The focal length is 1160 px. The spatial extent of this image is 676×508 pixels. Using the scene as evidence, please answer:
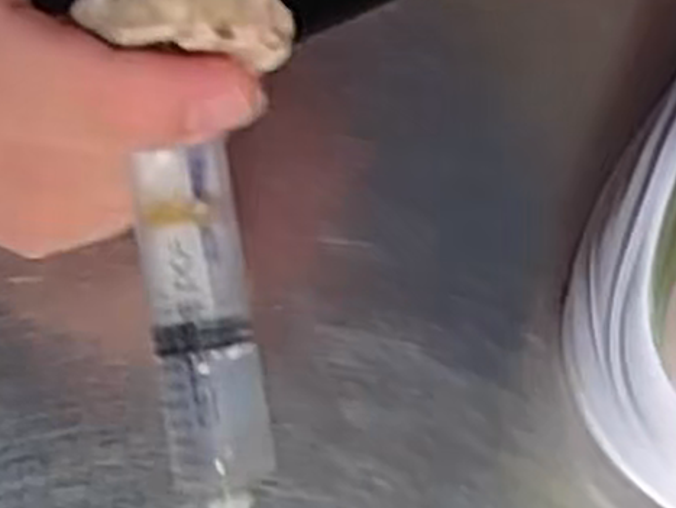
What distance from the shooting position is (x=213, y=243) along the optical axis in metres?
0.184

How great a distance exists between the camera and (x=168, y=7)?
0.164 metres

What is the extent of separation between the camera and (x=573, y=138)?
0.879 ft

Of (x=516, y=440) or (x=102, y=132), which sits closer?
(x=102, y=132)

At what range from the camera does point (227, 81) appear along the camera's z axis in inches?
6.71

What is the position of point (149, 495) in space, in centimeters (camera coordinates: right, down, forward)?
(-3.9, 5.0, 24.1)

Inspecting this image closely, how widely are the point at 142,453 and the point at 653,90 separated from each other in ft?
0.451

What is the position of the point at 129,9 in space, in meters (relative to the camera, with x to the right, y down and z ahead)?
(-0.030, -0.036, 0.165)

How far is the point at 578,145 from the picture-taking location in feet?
0.878

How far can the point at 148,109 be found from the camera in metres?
0.168

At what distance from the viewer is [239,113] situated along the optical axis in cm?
17.5

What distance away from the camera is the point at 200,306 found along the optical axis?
0.597 ft

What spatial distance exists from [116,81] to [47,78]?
10 millimetres

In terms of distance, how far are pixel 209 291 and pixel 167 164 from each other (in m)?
0.022

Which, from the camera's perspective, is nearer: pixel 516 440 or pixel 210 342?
pixel 210 342

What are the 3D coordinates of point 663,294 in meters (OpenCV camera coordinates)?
(0.057, 0.007, 0.216)

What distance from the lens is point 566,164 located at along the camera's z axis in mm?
267

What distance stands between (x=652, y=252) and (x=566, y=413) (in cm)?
4.9

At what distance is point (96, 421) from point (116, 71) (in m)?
0.102

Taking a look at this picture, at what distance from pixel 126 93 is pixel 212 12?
0.67 inches
